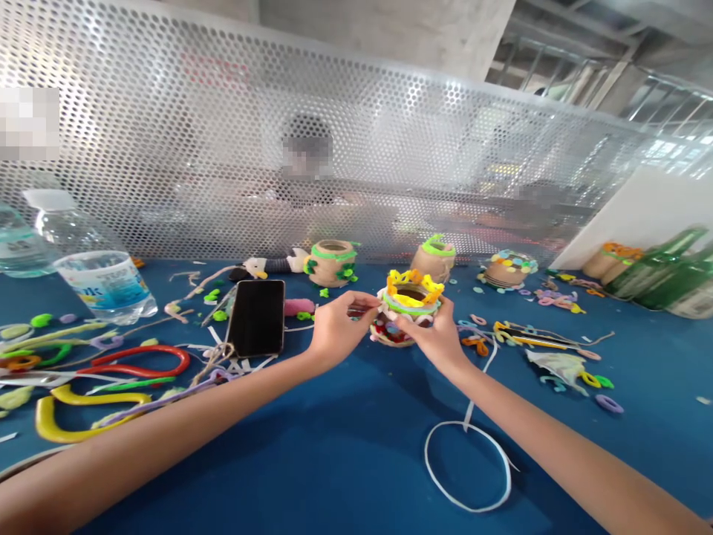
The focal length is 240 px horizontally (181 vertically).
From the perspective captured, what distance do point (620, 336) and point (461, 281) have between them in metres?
0.350

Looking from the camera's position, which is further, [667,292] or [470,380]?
[667,292]

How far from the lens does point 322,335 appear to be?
269 mm

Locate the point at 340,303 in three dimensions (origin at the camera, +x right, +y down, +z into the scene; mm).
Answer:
(-19, 57, 283)

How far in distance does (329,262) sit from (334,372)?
0.248m

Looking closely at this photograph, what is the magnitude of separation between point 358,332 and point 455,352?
0.119 m

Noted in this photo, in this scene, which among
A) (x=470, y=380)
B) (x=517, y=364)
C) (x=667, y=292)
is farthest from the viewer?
(x=667, y=292)

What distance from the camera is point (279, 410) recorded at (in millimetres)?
266

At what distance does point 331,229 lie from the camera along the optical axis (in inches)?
28.03

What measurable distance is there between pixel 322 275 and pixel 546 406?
444 mm

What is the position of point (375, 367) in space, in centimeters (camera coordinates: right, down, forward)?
(2.8, 19.1, 33.4)

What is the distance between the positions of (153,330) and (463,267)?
0.743 metres

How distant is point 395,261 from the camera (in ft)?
2.302

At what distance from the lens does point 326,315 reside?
27.5cm

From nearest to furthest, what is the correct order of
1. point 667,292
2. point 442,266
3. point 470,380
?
1. point 470,380
2. point 442,266
3. point 667,292

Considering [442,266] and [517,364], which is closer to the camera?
[517,364]

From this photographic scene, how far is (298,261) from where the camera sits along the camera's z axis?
542 mm

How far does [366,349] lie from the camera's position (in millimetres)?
363

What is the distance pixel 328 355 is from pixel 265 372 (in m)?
0.064

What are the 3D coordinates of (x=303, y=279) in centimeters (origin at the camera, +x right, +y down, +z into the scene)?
(-11.8, 3.5, 53.2)

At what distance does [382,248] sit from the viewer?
723 mm

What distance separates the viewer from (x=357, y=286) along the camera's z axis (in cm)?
56.0
